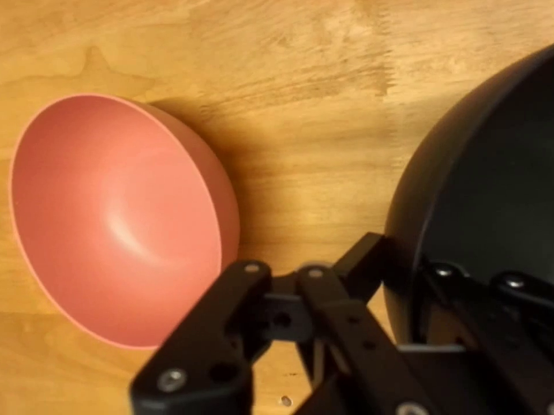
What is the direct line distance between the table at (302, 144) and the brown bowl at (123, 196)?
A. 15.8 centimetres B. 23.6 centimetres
A

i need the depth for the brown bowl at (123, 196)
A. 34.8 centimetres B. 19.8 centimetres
A

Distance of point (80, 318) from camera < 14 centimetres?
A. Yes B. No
B

